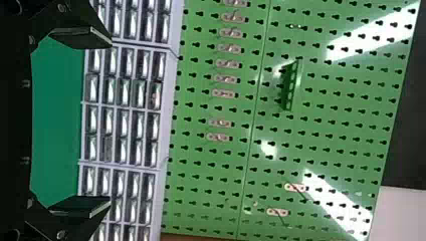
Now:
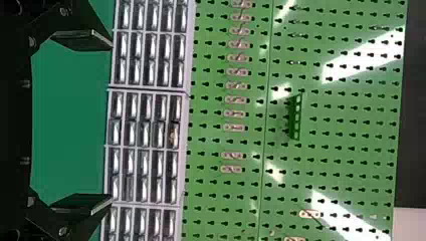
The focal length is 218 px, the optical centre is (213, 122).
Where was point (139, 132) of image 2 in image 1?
[118, 89]
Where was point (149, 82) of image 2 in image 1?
[130, 35]
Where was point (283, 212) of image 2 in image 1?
[268, 184]
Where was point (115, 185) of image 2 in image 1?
[92, 145]
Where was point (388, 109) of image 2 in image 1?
[389, 85]
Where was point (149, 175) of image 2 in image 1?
[128, 136]
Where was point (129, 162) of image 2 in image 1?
[107, 121]
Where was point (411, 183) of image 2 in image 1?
[401, 163]
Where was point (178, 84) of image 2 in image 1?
[162, 40]
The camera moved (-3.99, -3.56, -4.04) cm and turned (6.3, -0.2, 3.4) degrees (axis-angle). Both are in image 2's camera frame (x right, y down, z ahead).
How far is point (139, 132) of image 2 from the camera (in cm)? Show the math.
Match in image 1: (118, 89)
Lens distortion: small
With the camera's turn undone = (118, 89) rotated by (-6.3, 0.2, -3.4) degrees = (119, 119)
Disparity in x = 119 - 139 = -20 px
Pixels from centre = 119 - 213 = -94 px
Depth = (focal length * move right - pixels from centre * move ahead) / disparity = (218 * (-3.99) - (-94) * (-4.04)) / (-20) = (-869.82 - 379.76) / (-20) = -1249.58 / (-20) = 62.5 cm
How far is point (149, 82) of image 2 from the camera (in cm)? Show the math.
Match in image 1: (130, 35)
Lens distortion: small
With the camera's turn undone = (130, 35) rotated by (-6.3, 0.2, -3.4) degrees = (130, 67)
Disparity in x = 130 - 149 = -19 px
Pixels from centre = 130 - 213 = -83 px
Depth = (focal length * move right - pixels from centre * move ahead) / disparity = (218 * (-3.99) - (-83) * (-4.04)) / (-19) = (-869.82 - 335.32) / (-19) = -1205.14 / (-19) = 63.4 cm
